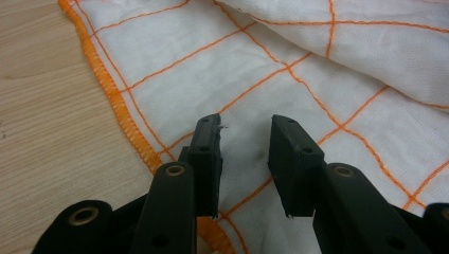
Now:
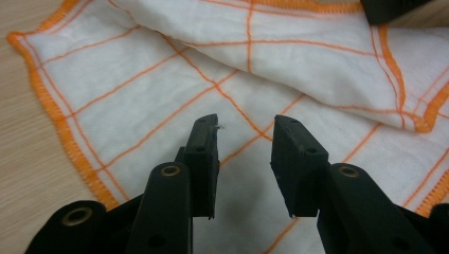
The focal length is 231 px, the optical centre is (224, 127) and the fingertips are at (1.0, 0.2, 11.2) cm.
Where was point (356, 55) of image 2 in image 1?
out of view
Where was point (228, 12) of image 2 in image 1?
out of view
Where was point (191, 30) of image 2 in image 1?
[265, 5]
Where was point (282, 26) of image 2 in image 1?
[373, 4]
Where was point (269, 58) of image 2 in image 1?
[356, 45]
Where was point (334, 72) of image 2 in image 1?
[436, 64]
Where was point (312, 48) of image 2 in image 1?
[412, 32]
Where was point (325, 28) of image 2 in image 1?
[427, 7]
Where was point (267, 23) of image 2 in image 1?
[354, 0]
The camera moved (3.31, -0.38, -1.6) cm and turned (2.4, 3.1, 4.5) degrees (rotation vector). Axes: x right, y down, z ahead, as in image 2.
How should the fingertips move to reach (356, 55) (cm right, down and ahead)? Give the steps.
Same point in image 1: out of view, so can't triangulate
Depth by eye ≈ 15.1 cm
Right of the camera = (x − centre x) × depth / focal length = (356 − 224) × 15.1 / 231 = 8.6 cm
Down from the camera = (y − centre y) × depth / focal length = (55 − 127) × 15.1 / 231 = -4.7 cm
From the fingertips = (right, down, depth) − fingertips = (8.6, -4.7, 15.1) − (1.0, 0.2, 11.2) = (7.6, -4.9, 3.9) cm
If I closed now, would that point be between the fingertips? no
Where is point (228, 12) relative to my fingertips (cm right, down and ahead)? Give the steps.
Same point in image 1: out of view, so can't triangulate
Depth by eye ≈ 15.5 cm
Right of the camera = (x − centre x) × depth / focal length = (228 − 224) × 15.5 / 231 = 0.3 cm
Down from the camera = (y − centre y) × depth / focal length = (12 − 127) × 15.5 / 231 = -7.7 cm
From the fingertips = (right, down, depth) − fingertips = (0.3, -7.7, 15.5) − (1.0, 0.2, 11.2) = (-0.7, -7.9, 4.3) cm
If I closed now, would that point be between the fingertips? no
